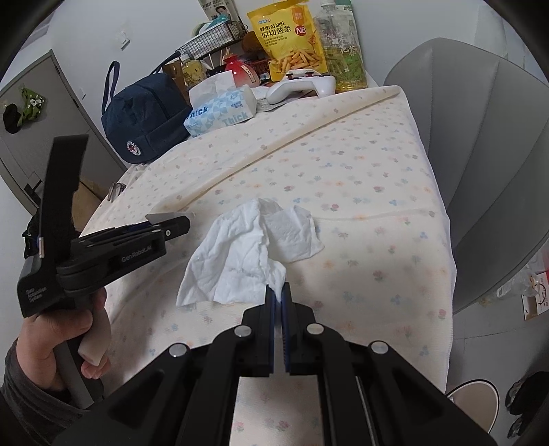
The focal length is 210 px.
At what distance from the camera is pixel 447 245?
130 millimetres

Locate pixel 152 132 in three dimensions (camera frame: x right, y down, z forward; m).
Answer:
(-0.248, -0.208, 0.338)

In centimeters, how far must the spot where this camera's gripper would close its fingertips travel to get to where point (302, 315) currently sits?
3.9

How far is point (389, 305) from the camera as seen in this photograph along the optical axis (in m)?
0.118

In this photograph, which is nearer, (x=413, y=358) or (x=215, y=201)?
(x=413, y=358)

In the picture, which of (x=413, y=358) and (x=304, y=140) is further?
(x=304, y=140)

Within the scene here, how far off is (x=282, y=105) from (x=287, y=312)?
0.404 meters

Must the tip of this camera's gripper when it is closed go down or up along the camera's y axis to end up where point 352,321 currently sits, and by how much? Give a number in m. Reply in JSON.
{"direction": "down", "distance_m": 0.019}

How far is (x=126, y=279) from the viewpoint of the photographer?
21.2cm

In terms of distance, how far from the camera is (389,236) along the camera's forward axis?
0.481 ft

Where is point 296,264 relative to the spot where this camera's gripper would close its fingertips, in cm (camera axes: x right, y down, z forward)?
(1.5, -1.4, 2.9)

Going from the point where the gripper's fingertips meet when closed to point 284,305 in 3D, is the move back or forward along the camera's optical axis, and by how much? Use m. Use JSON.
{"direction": "back", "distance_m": 0.029}

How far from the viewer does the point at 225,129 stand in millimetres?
350

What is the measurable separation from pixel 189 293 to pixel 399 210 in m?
0.182

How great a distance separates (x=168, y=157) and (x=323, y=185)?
11.99 inches

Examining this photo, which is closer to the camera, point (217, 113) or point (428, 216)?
point (428, 216)

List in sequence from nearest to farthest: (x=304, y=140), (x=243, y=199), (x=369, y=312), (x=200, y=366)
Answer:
1. (x=200, y=366)
2. (x=369, y=312)
3. (x=243, y=199)
4. (x=304, y=140)

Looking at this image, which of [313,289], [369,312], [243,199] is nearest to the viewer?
[369,312]

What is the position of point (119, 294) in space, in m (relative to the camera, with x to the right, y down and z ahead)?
(-0.192, 0.074, 0.201)

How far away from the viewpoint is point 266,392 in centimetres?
10.8

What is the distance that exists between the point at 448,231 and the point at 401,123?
18.8 centimetres

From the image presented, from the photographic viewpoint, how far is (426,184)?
0.164 meters

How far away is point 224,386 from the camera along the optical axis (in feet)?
0.165

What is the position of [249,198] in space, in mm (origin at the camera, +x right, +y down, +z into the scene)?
(-27, -39, 221)

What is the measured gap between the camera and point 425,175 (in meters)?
0.171

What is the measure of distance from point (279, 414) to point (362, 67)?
0.549 metres

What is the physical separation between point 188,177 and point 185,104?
23.7cm
